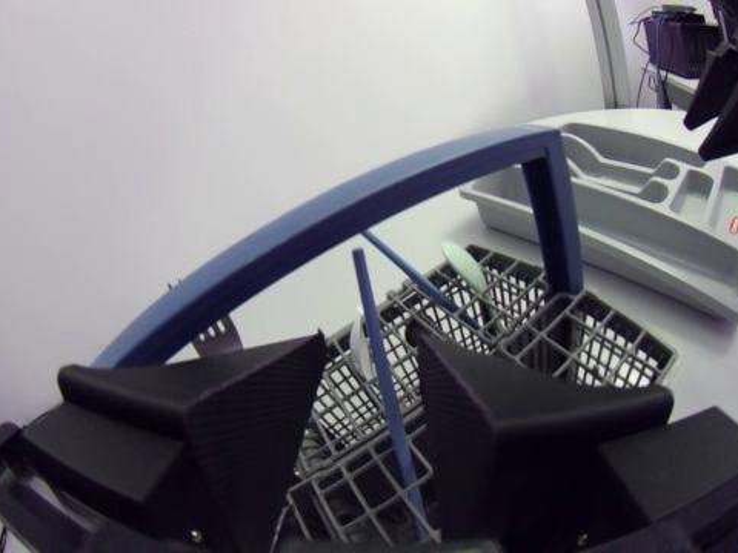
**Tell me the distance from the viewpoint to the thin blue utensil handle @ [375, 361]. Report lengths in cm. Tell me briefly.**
I'd estimate 11.4 cm.

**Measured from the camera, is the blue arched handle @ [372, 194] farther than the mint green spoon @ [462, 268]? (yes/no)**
No.

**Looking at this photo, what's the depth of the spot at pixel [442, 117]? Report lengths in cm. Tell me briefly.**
Looks like 67.3 cm.

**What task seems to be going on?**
The gripper seems to be taking utensils out of a basket, perhaps to sort them into a tray.

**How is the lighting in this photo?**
The scene is brightly and fairly evenly lit.

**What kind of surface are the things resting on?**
They are resting on a plain white surface, like a tabletop.

